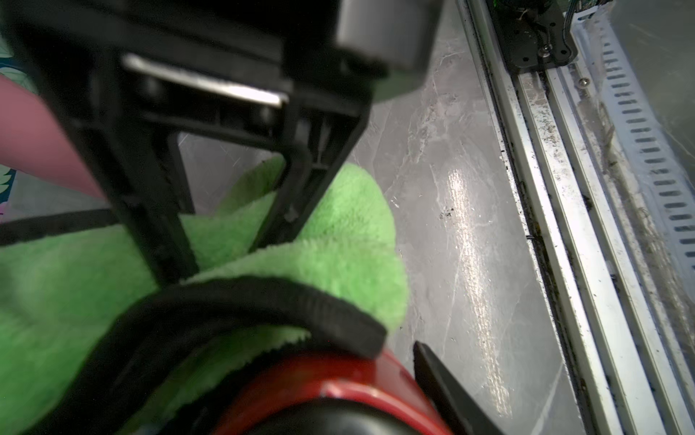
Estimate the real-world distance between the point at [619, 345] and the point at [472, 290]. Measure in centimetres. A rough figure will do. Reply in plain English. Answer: distance from the point at [619, 345] to the point at [472, 290] is roughly 12 centimetres
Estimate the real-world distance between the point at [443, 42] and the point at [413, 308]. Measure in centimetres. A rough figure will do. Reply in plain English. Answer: distance from the point at [443, 42] to the point at [413, 308] is roughly 32 centimetres
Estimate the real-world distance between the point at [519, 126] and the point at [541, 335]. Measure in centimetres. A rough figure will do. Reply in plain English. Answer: distance from the point at [519, 126] to the point at [541, 335] is roughly 21 centimetres
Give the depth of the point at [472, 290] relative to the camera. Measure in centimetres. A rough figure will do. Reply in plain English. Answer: The point at [472, 290] lies at roughly 24 centimetres from the camera.
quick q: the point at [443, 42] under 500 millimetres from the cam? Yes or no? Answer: yes
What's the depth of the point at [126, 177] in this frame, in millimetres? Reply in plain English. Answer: The distance between the lens and the point at [126, 177] is 59 millimetres.
